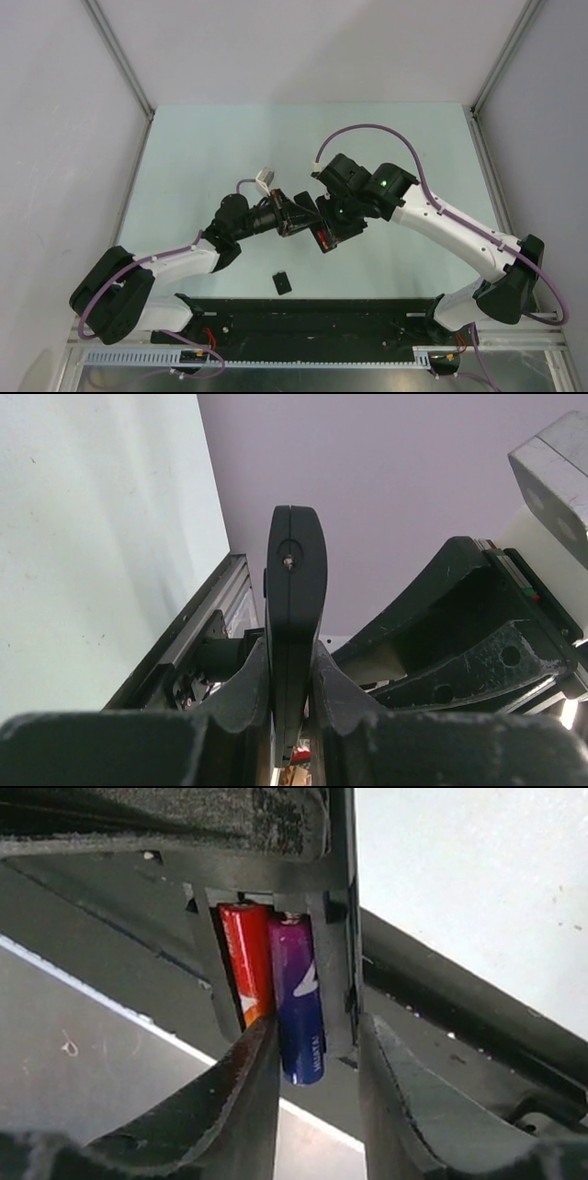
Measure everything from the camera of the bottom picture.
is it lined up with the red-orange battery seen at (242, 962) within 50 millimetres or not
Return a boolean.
true

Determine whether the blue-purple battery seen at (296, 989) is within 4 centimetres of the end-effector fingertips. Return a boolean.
true

